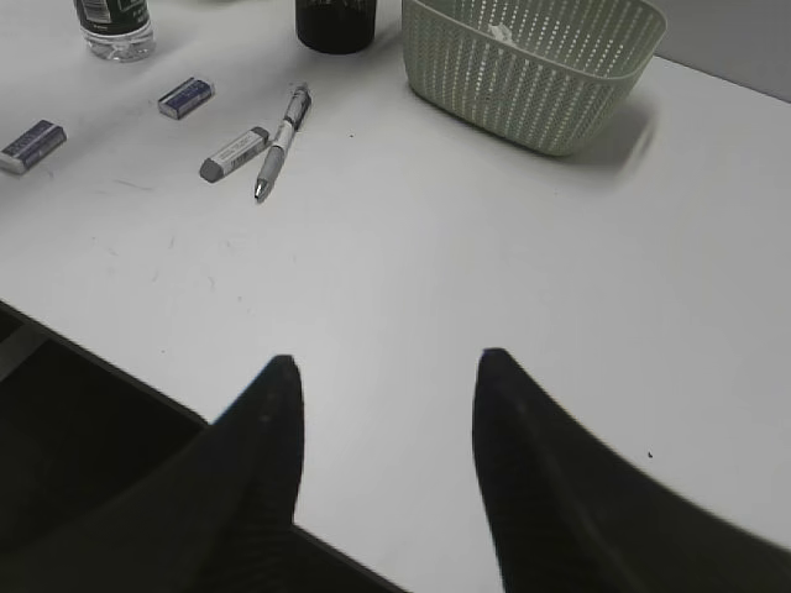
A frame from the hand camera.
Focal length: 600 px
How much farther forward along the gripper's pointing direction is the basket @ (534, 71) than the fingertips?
14.8 inches
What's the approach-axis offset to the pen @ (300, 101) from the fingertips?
17.3 inches
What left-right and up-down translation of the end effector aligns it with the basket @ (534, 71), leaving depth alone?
right by 4.5 inches, then up by 0.9 inches
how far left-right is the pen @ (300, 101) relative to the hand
left by 2.8 inches
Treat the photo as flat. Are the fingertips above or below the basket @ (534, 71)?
below
